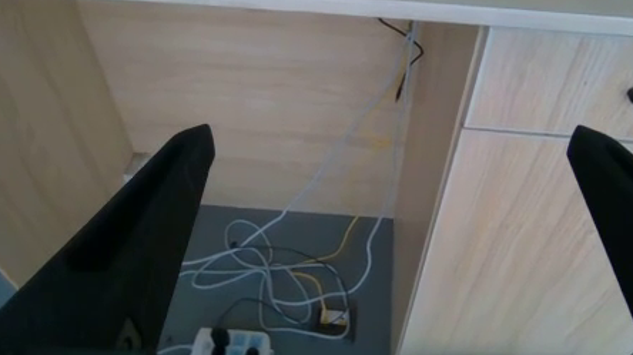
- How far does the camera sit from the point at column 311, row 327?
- approx. 47.7 inches
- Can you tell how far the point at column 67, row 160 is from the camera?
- approx. 42.4 inches
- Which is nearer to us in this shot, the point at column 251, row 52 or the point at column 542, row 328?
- the point at column 542, row 328
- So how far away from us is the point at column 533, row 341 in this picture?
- approx. 34.8 inches
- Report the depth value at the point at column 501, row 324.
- approx. 33.4 inches
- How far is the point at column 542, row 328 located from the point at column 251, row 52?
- approx. 32.1 inches
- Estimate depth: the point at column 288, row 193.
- approx. 54.4 inches
